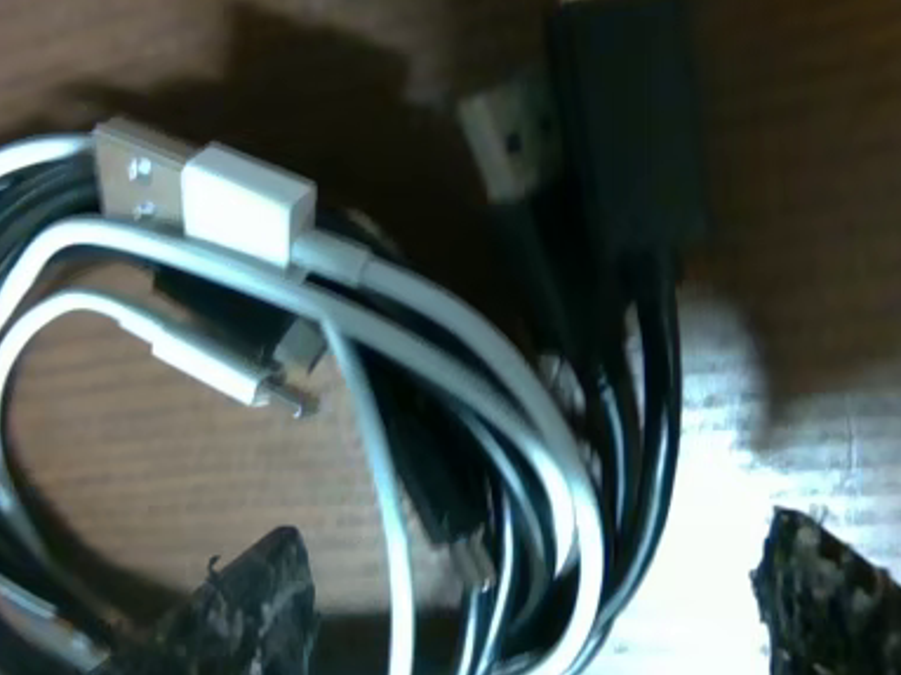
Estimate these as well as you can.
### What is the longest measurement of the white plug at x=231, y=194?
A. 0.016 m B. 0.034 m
A.

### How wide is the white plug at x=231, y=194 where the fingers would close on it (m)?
0.011 m.

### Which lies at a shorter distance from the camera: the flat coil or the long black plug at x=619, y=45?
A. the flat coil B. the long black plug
B.

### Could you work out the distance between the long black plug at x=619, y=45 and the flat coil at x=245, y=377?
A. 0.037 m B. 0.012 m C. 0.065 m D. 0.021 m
C.

